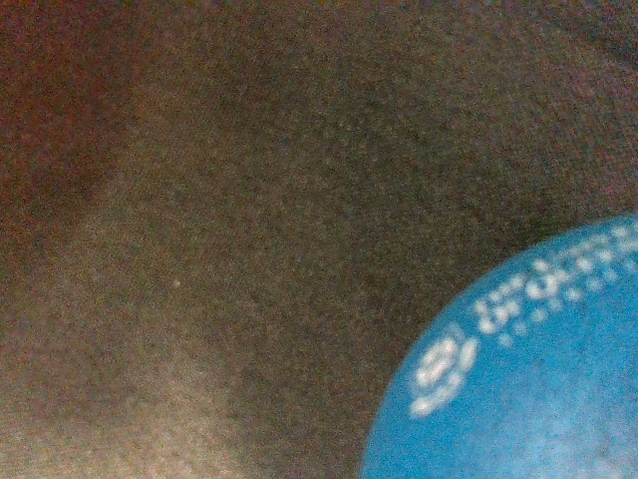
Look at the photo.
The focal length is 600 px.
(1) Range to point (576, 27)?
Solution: 3.3 inches
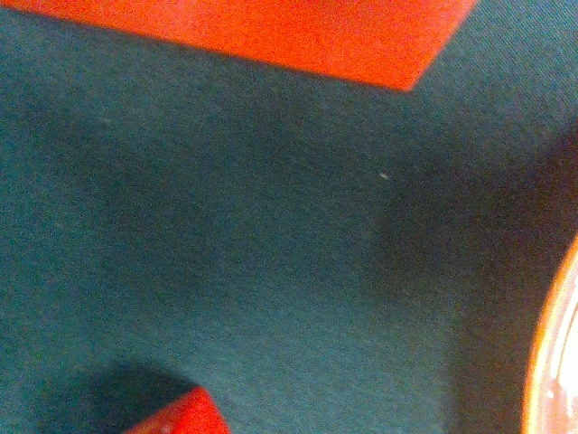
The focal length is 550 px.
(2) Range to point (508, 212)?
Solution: 5.2 inches
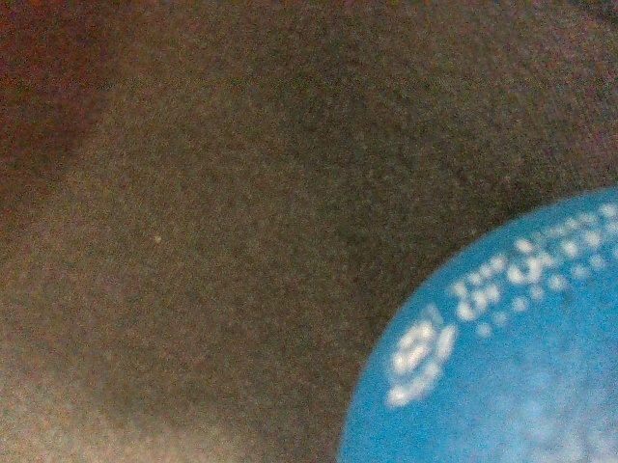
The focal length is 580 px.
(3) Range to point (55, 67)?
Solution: 3.3 inches
